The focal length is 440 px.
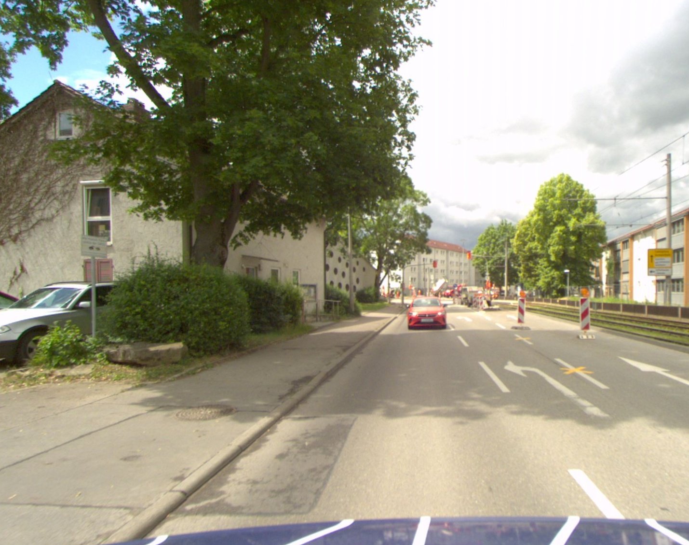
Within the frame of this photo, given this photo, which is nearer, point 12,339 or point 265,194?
point 12,339

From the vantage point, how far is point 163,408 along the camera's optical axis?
22.3ft

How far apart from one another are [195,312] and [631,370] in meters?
8.89

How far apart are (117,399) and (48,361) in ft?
7.50

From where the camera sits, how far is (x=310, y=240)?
26.1 meters

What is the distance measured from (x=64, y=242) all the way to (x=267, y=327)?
307 inches

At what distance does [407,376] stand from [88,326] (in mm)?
7092

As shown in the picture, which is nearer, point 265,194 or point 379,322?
point 265,194

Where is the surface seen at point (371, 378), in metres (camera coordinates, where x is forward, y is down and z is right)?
(8.82, 2.15, 0.64)

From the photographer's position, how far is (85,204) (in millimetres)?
17526

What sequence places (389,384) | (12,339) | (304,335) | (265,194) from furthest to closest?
(304,335) → (265,194) → (12,339) → (389,384)

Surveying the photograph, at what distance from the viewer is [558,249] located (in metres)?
52.9

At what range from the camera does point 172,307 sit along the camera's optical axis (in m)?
9.51

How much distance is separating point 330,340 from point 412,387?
763cm

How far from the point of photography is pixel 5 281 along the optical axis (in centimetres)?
1845

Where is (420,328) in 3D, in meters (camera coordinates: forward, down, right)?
(20.40, 2.67, 3.77)

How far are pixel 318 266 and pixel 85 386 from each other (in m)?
19.4

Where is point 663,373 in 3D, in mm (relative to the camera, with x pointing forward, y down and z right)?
(7493, 1960, 6274)

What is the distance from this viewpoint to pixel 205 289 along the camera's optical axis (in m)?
10.0

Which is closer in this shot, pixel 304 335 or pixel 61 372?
pixel 61 372

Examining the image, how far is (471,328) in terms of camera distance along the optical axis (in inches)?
792

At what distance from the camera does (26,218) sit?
18140 millimetres

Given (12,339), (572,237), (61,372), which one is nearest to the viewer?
(61,372)
